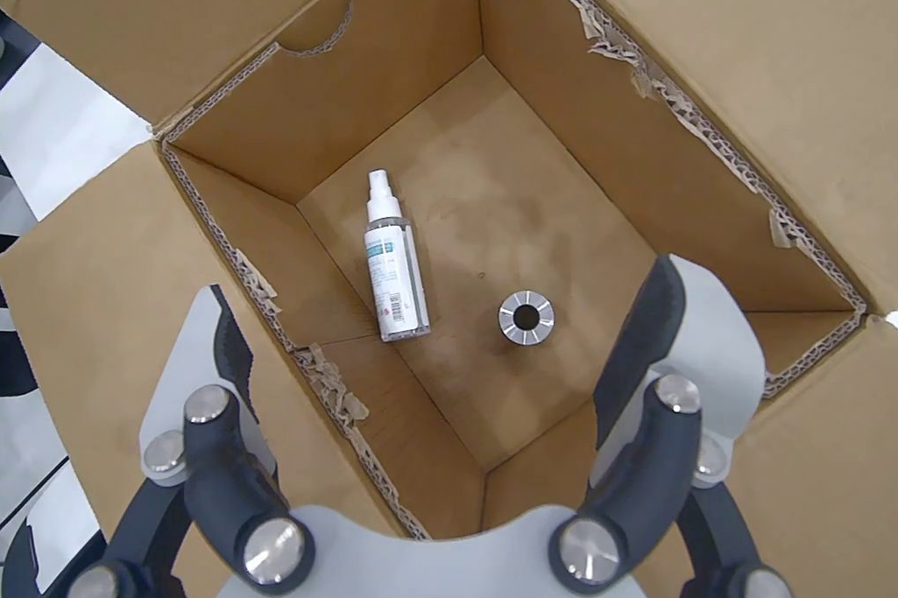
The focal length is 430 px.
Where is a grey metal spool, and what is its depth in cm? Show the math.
Pixel: (524, 312)
Edges: (498, 317), (554, 317)
Size in pixels = 554 − 498 = 56 px
Physical size ≈ 3.8 cm
Distance = focal length × physical size / size in pixels = 430 × 3.8 / 56 = 29.2 cm
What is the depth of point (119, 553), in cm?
7.1
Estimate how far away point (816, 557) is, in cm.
14.2
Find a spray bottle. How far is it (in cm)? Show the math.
Pixel: (392, 257)
Edges: (376, 170), (406, 337)
Size in pixels = √((406 − 376)² + (337 − 170)²) = 170 px
Physical size ≈ 13.7 cm
Distance = focal length × physical size / size in pixels = 430 × 13.7 / 170 = 34.7 cm
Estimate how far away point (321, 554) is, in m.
0.063
